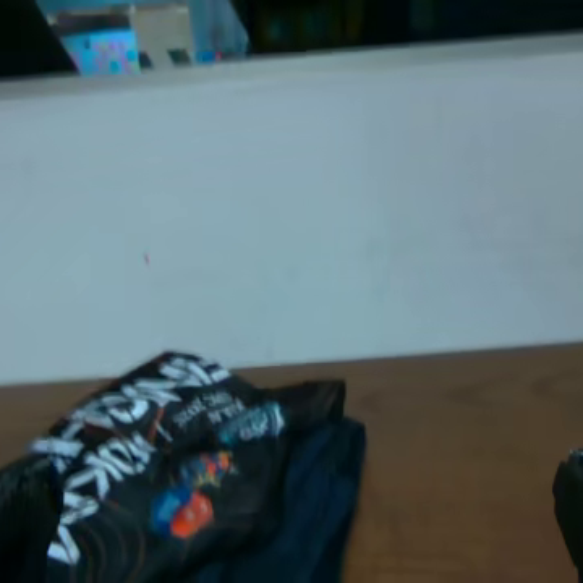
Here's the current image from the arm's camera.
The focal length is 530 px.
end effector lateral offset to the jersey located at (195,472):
8.2cm left
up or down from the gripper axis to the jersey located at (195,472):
down
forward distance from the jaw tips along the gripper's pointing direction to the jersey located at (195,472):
20.8cm
